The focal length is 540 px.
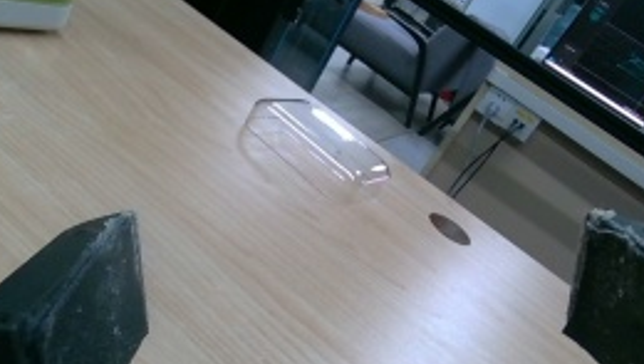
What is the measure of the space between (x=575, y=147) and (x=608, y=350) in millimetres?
1465

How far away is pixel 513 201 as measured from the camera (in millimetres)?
1493

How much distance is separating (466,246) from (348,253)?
0.170 metres

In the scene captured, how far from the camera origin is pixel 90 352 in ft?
0.242

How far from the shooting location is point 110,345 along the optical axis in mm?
80

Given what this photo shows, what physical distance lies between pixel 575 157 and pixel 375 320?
1.255 metres

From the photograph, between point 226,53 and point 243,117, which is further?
point 226,53

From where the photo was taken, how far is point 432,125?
9.627ft

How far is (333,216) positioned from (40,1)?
0.281 metres

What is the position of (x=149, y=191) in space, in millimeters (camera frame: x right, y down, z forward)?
(-110, 7, 344)

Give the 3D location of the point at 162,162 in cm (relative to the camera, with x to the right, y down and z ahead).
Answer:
(-11.3, -1.3, 38.2)

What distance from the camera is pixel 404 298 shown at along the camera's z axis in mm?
386

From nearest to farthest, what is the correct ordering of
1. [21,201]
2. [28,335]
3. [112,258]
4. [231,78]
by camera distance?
[28,335] → [112,258] → [21,201] → [231,78]

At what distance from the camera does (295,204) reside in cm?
42.4

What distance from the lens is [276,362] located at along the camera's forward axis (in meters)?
0.271

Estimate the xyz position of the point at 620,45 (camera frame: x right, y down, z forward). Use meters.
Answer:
(0.852, -0.387, 1.554)

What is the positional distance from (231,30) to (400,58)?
1.408 metres

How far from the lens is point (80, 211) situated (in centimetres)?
29.7

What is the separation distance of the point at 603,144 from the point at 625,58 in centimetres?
34.9

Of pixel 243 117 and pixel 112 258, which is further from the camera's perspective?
pixel 243 117

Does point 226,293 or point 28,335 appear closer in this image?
point 28,335

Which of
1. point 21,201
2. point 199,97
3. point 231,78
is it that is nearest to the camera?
point 21,201

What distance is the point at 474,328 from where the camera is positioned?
0.395 m
